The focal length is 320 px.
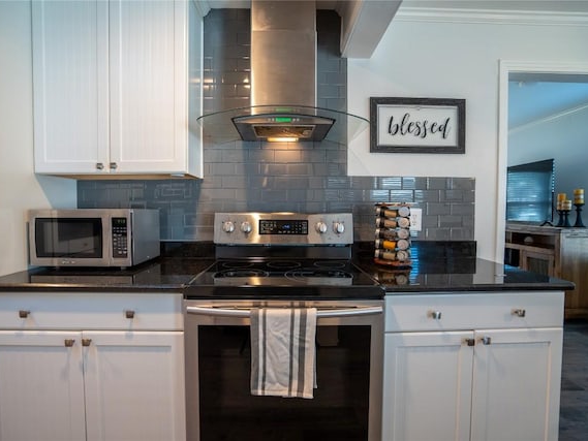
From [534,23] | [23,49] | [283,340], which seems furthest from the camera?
[534,23]

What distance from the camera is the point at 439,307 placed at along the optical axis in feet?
4.43

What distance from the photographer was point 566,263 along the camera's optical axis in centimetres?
343

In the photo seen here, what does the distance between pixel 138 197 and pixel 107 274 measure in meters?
0.59

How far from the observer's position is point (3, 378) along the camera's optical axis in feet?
4.25

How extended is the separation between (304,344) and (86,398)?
0.93 m

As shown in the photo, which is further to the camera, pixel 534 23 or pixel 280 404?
pixel 534 23

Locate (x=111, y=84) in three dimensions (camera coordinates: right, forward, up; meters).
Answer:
(-0.89, 1.56, 0.66)

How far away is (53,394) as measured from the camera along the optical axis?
1.30m

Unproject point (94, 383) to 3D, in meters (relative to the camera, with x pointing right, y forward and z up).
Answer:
(-0.81, 1.30, -0.66)

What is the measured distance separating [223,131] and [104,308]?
104 centimetres

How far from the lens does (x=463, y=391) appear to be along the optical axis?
137cm

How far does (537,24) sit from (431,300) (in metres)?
1.88

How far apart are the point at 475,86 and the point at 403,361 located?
5.49 ft

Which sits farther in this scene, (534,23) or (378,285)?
(534,23)

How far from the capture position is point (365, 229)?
197 cm

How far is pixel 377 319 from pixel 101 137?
60.2 inches

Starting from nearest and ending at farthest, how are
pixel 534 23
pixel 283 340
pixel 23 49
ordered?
1. pixel 283 340
2. pixel 23 49
3. pixel 534 23

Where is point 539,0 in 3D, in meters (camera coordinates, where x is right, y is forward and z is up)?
(1.38, 1.85, 1.24)

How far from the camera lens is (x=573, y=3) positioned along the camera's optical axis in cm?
188

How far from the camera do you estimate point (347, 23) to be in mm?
1748

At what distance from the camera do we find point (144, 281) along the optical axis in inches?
52.8
